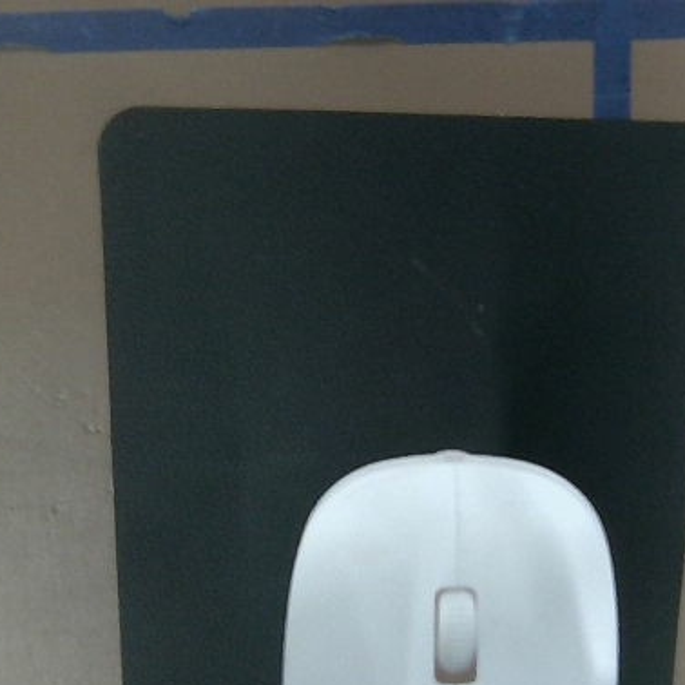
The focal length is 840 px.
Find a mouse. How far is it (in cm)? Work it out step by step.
Position in the image: (448, 647)
Edges: (283, 660), (617, 660)
Apparent span = 617 - 283 = 334 px
True span ≈ 5.8 cm
Depth = focal length × true span / apparent span = 840 × 5.8 / 334 = 14.6 cm
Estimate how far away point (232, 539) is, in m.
0.241
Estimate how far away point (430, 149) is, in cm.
22.3
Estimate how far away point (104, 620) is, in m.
0.245
